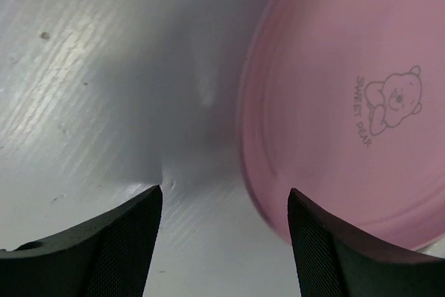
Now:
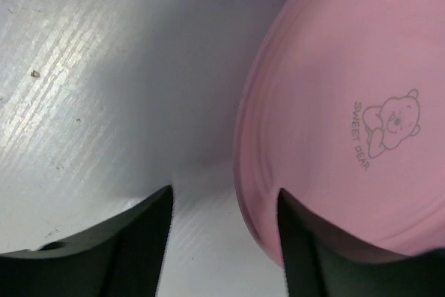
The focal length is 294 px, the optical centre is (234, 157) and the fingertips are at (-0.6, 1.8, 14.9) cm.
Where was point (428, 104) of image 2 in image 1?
[431, 83]
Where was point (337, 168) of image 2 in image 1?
[339, 144]
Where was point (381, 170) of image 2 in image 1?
[383, 148]
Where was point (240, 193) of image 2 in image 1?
[247, 179]
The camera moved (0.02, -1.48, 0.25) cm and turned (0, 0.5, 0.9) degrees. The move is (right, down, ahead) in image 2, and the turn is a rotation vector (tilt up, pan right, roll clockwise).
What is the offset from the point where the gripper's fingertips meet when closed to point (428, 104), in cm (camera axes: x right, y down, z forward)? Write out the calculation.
In image 1: (431, 83)
Lens distortion: small
With the camera's turn undone = (431, 83) rotated by (0, -0.5, -0.9) degrees = (426, 80)
Disparity in y = 80 - 104 = -24 px
Pixels from centre = 80 - 157 = -77 px
Depth = (focal length · move down - pixels from centre · move ahead) / disparity = (294 · (-1.48) - (-77) · 0.25) / (-24) = (-435.12 - (-19.25)) / (-24) = -415.87 / (-24) = 17.3 cm
Right of the camera ≈ 11.6 cm
Down from the camera ≈ -3.1 cm
Offset = (right, down, depth) - fingertips = (11.6, -3.1, 17.3) - (-0.6, 1.8, 14.9) = (12.2, -4.9, 2.4) cm
If I closed now, would that point be between the fingertips? no
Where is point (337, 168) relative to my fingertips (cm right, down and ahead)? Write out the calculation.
In image 1: (339, 144)
Lens distortion: small
With the camera's turn undone = (339, 144) rotated by (0, -0.5, -0.9) degrees = (336, 142)
Disparity in y = 142 - 168 = -26 px
Pixels from centre = 142 - 157 = -15 px
Depth = (focal length · move down - pixels from centre · move ahead) / disparity = (294 · (-1.48) - (-15) · 0.25) / (-26) = (-435.12 - (-3.75)) / (-26) = -431.37 / (-26) = 16.6 cm
Right of the camera = (x - centre x) · depth / focal length = (337 - 234) · 16.6 / 294 = 5.8 cm
Down from the camera = (y - centre y) · depth / focal length = (168 - 157) · 16.6 / 294 = 0.6 cm
Offset = (right, down, depth) - fingertips = (5.8, 0.6, 16.6) - (-0.6, 1.8, 14.9) = (6.4, -1.2, 1.7) cm
If I closed now, would that point be between the fingertips? no
